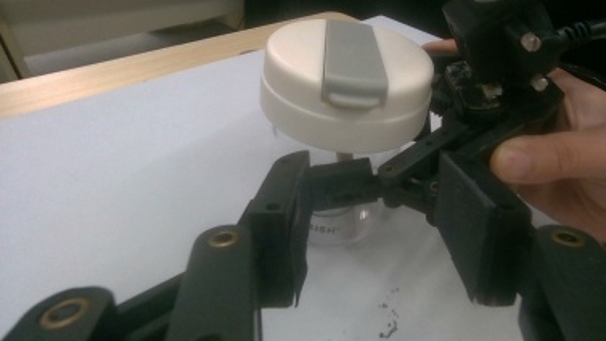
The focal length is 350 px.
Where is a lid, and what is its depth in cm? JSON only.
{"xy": [346, 95], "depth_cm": 13.4}
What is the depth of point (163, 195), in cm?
23.0
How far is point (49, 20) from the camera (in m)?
1.124
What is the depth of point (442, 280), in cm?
20.8
